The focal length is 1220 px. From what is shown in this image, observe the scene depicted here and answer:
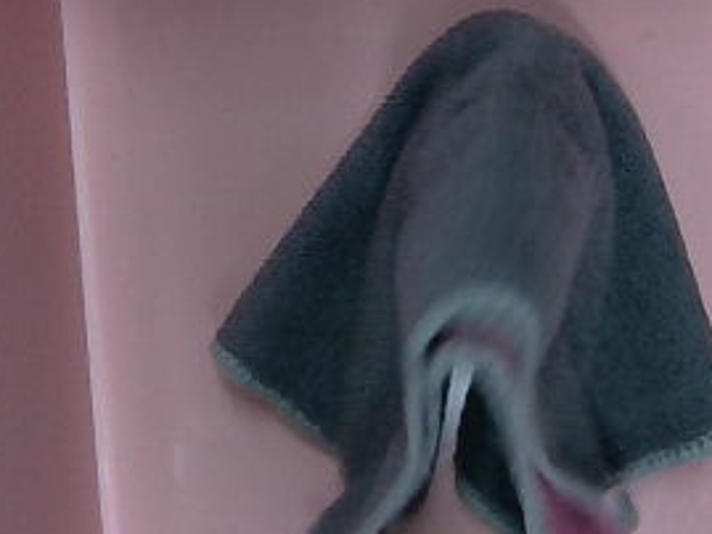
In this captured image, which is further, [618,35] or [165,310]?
[165,310]

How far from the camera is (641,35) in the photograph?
313 millimetres

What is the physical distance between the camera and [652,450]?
0.331 m

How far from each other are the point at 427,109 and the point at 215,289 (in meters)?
0.076

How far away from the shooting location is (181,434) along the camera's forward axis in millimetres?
345

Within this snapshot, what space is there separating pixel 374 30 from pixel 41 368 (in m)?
0.119

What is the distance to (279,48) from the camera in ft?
1.048

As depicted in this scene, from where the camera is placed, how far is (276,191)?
32.8 centimetres

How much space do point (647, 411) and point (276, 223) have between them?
0.362 ft

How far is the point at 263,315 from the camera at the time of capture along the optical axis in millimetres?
331

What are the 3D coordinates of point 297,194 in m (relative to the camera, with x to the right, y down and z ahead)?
(-0.016, -0.020, 0.328)

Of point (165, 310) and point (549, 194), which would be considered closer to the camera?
point (549, 194)

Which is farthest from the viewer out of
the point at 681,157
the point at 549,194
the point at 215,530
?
the point at 215,530

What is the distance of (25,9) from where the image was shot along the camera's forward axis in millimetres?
296

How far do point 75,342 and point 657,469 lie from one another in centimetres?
15.9

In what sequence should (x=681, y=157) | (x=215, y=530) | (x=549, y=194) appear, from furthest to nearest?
1. (x=215, y=530)
2. (x=681, y=157)
3. (x=549, y=194)

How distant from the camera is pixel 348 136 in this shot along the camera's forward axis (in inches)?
12.74

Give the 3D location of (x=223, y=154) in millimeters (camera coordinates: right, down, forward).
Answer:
(-35, -30, 327)

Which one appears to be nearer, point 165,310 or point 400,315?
point 400,315

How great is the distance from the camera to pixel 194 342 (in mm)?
339

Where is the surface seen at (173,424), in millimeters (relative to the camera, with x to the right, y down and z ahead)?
(-50, 43, 344)

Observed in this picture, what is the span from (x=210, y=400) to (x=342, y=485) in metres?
0.043
